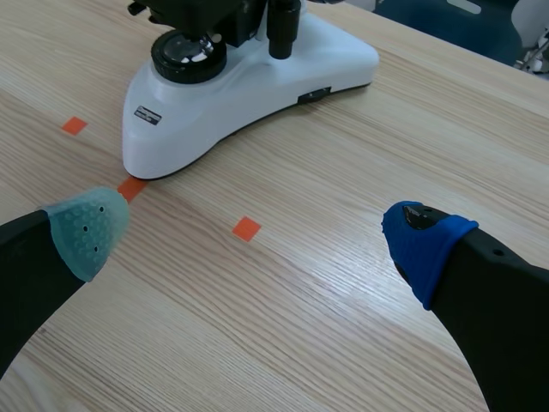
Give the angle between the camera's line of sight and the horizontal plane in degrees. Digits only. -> 61
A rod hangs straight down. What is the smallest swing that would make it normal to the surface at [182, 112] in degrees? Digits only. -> 29
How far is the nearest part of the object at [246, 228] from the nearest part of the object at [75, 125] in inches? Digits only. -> 8
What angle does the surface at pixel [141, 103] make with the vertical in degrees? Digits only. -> 69
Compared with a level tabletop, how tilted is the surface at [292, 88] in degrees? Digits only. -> 84
